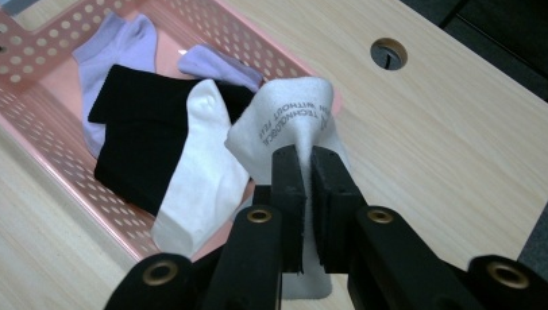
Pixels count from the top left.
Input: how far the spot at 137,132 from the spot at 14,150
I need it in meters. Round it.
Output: About 0.14 m.
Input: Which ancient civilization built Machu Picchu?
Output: The Inca
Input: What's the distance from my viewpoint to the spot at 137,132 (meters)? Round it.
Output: About 0.29 m.
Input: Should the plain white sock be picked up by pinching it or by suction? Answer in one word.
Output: Pinching
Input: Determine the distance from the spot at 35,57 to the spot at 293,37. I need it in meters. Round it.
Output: About 0.29 m.
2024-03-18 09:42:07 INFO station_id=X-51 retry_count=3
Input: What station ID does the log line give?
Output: The station ID is X-51.
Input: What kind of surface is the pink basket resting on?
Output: A light wood-grain tabletop
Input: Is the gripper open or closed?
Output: Closed
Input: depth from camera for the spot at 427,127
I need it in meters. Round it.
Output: About 0.35 m.
